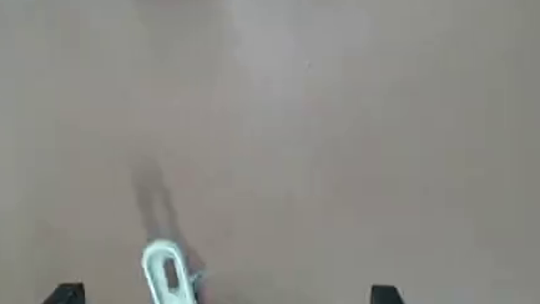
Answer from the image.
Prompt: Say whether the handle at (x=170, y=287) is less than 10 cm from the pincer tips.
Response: Nope

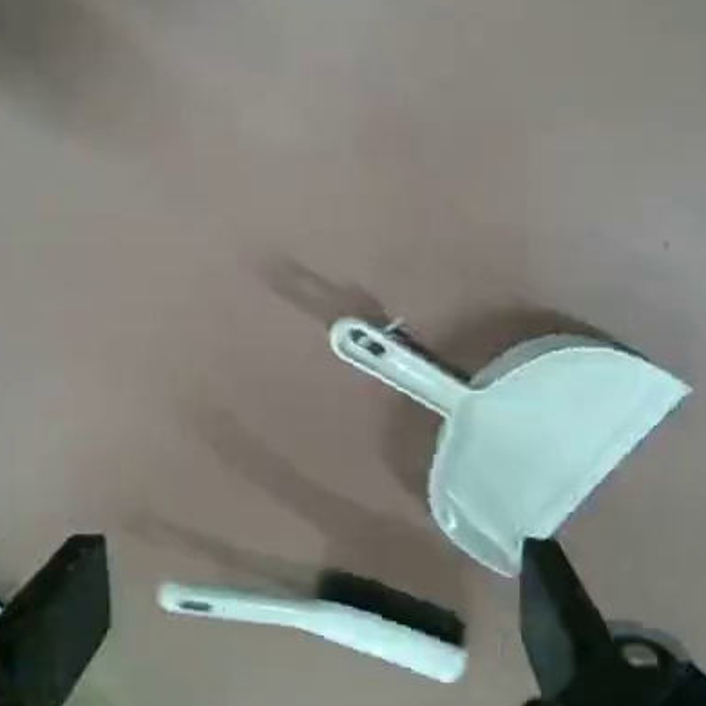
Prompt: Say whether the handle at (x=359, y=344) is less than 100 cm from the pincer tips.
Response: Yep

